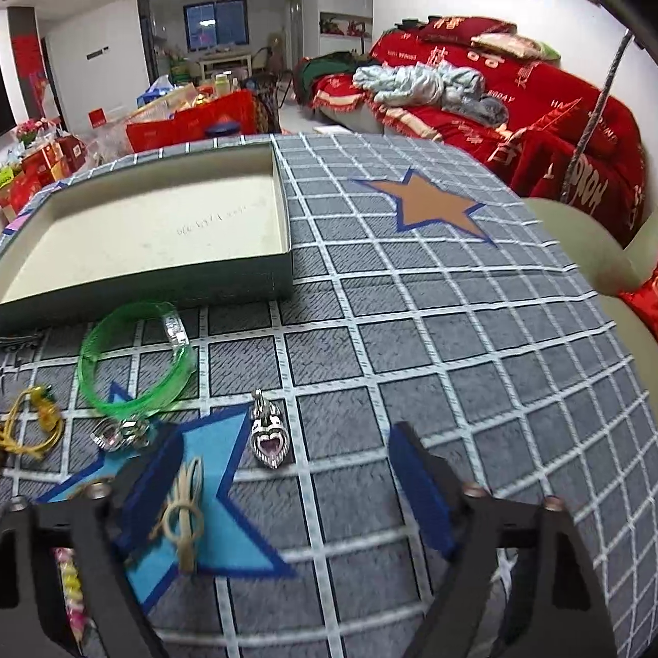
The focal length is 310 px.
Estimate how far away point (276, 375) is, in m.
0.161
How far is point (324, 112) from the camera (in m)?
1.851
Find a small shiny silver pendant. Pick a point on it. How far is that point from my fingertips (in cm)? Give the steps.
Where the fingertips would meet: at (287, 432), depth ≈ 12.9 cm
Small shiny silver pendant: at (269, 435), depth ≈ 13.9 cm
Ahead = object depth − fingertip depth = 13.9 − 12.9 = 1.0 cm
Right of the fingertips ≈ -0.8 cm
Down from the fingertips ≈ 0.4 cm
Distance = √(ahead² + right² + down²) = √(1.0² + (-0.8)² + 0.4²) = 1.3 cm
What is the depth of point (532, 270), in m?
0.211
